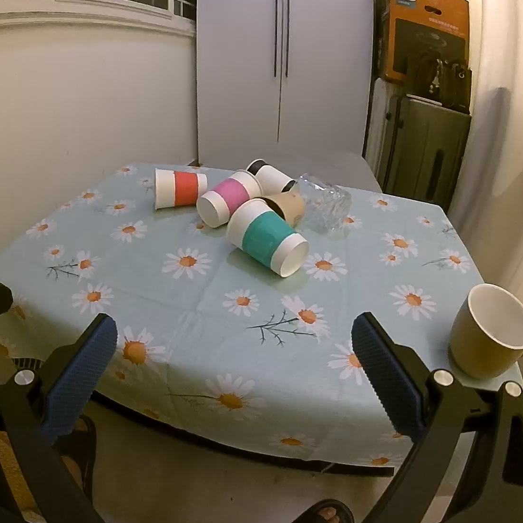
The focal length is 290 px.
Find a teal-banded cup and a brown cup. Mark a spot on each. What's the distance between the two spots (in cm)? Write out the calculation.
Teal-banded cup: pixel (258, 230), depth ≈ 35.5 cm
Brown cup: pixel (289, 205), depth ≈ 42.8 cm
Difference across the image ≈ 6.7 cm
Depth difference = 42.8 - 35.5 = 7.3 cm
Straight-line distance = sqrt(difference across the image^2 + depth difference^2) = sqrt(6.7^2 + 7.3^2) = 9.9 cm
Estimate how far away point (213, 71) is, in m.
1.519
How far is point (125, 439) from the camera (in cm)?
50.3
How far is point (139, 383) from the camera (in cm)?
27.5
